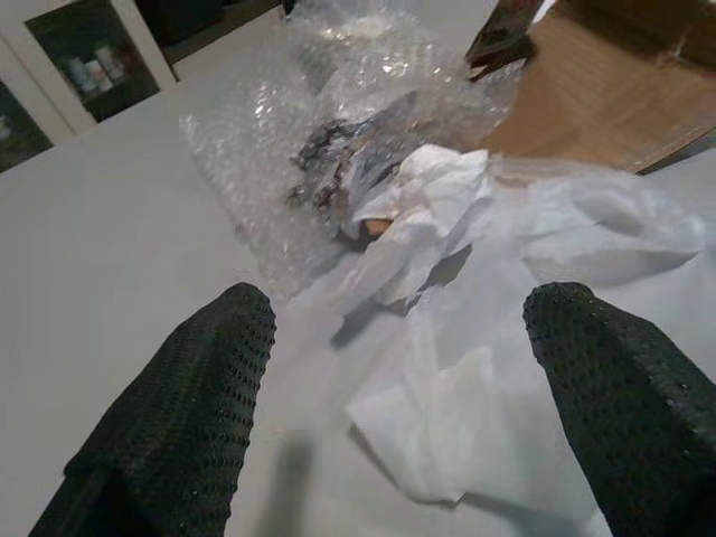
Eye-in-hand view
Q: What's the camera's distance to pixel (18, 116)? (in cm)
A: 101.4 centimetres
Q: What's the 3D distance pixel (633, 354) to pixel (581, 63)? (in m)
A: 0.267 metres
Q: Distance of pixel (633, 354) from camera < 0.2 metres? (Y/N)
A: Y
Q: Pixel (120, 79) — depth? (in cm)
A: 118.2 centimetres
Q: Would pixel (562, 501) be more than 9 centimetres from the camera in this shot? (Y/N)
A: Y
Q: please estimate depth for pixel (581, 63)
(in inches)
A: 10.9 inches
